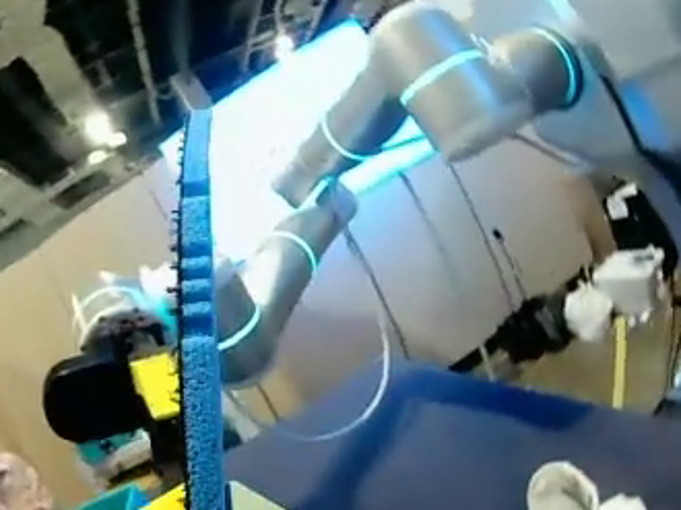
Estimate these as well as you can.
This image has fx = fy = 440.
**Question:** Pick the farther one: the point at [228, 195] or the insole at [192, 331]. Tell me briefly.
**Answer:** the point at [228, 195]

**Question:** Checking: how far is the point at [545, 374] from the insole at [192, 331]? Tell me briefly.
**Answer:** About 7.8 feet.

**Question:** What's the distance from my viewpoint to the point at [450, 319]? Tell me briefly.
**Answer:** Close to 8.2 feet.

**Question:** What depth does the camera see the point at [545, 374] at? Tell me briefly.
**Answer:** 6.8 feet.

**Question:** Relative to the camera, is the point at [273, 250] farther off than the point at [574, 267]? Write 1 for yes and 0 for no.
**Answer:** 0

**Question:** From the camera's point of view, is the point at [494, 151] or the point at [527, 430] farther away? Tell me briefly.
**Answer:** The point at [494, 151] sits farther back.

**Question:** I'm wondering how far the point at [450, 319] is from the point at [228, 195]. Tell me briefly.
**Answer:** I get 4.8 feet.

